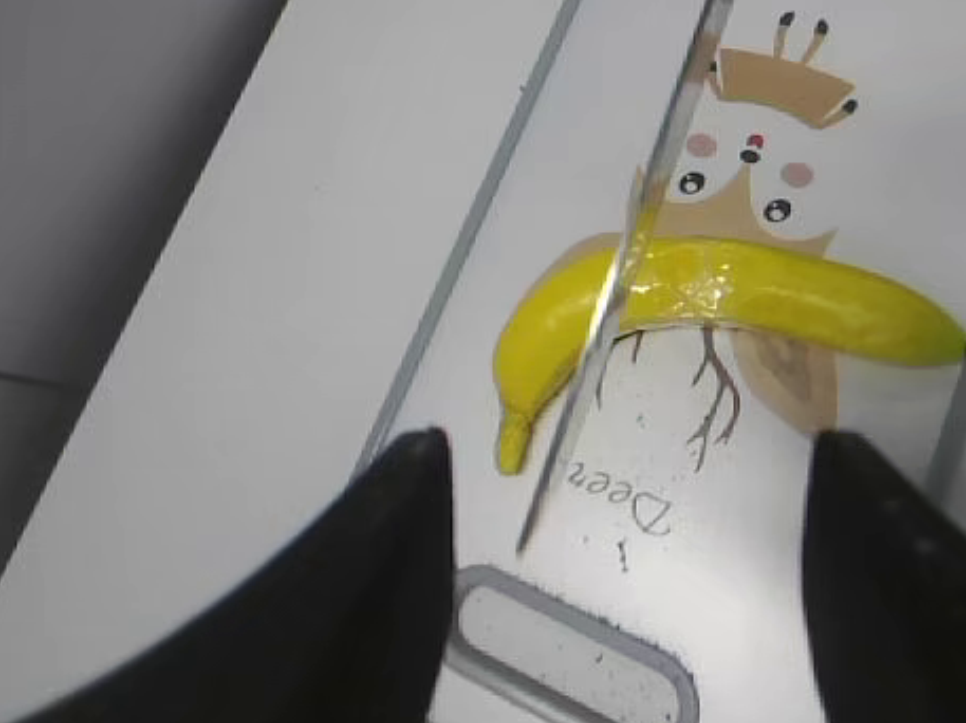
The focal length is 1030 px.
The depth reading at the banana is 38.1 cm.
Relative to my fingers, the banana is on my right.
